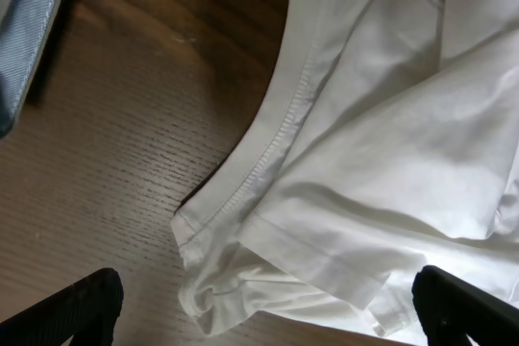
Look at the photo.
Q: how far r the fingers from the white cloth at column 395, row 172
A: about 4.8 in
